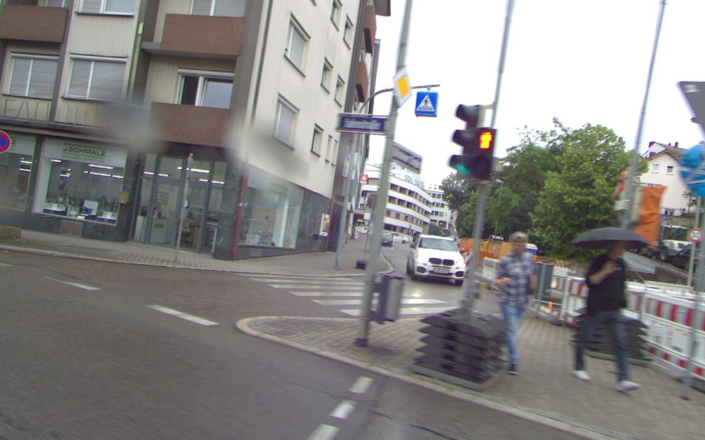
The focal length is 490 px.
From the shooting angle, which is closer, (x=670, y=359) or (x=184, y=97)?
(x=670, y=359)

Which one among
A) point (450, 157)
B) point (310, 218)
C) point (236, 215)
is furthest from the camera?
point (310, 218)

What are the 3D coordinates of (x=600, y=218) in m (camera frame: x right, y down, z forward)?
(15.39, -0.10, 29.59)

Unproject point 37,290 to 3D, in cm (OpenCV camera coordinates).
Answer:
(-495, 108, 792)

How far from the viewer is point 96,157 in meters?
17.8

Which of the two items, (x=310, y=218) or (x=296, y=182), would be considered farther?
(x=310, y=218)

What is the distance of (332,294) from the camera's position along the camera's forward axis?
1137 centimetres

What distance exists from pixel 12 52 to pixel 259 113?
979 cm

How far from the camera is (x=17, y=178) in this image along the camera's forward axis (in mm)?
26236

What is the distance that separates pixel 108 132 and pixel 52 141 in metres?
3.10

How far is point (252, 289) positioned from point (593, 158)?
28.0m

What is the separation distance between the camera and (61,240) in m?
15.9

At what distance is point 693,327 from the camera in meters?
5.53

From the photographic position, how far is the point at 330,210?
2549 centimetres

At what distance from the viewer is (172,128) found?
16.4 m

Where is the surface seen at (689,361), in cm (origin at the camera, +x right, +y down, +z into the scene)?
(398, 161, 553)

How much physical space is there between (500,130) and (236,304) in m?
5.54

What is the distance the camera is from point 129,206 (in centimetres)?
1734

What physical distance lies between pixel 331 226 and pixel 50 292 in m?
20.2

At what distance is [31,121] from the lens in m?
17.7

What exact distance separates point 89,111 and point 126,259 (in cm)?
667

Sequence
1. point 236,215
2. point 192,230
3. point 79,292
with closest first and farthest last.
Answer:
point 79,292
point 236,215
point 192,230

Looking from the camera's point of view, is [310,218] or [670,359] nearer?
[670,359]
